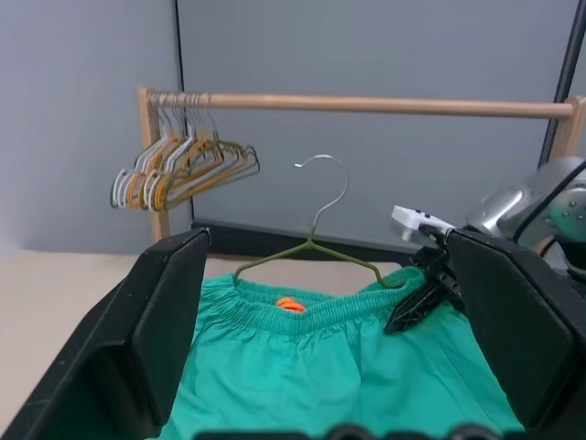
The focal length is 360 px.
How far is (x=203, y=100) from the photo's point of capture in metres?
0.66

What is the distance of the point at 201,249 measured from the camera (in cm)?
9.8

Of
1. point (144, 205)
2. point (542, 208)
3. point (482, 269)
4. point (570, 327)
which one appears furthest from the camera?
point (144, 205)

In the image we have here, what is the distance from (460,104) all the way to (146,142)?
0.57 meters

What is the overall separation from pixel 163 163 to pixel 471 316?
2.104 feet

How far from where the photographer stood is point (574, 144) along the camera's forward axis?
20.77 inches

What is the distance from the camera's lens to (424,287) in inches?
14.69

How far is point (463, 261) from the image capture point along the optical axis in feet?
0.32

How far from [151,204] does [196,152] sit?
14.2 centimetres

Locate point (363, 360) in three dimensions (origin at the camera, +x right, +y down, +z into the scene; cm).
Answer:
(7.5, 14.6, 37.4)

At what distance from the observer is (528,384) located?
2.75 inches

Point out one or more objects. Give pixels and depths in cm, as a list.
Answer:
- wooden rack (365, 105): 61.6 cm

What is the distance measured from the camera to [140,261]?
0.249ft

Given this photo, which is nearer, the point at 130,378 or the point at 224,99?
the point at 130,378

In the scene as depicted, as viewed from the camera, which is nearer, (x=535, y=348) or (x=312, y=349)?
(x=535, y=348)

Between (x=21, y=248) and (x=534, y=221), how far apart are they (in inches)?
33.96

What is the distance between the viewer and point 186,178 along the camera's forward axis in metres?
0.66

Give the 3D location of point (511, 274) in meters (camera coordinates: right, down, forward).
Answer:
(0.047, 0.011, 0.075)
